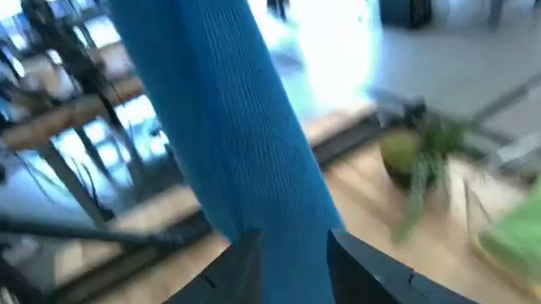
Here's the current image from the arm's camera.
### What forward advance puts the fingertips level with the blue towel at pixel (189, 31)? (Unit: millimetres)
33

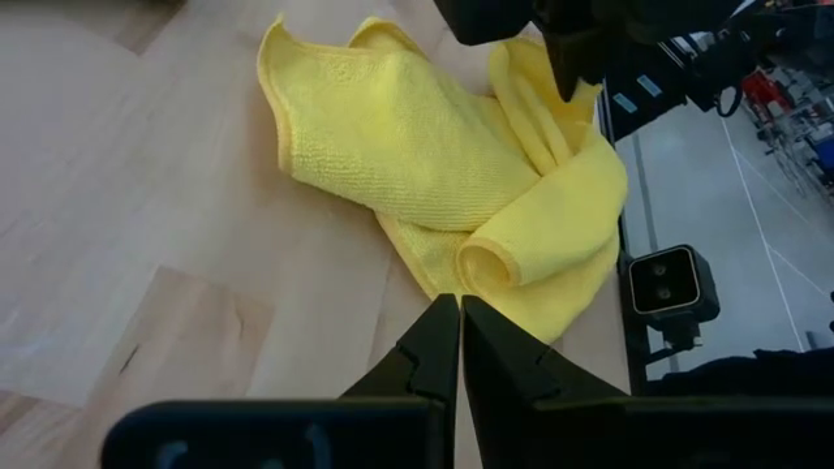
### What forward advance puts the fingertips level with the yellow towel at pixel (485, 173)? (Unit: millimetres)
134

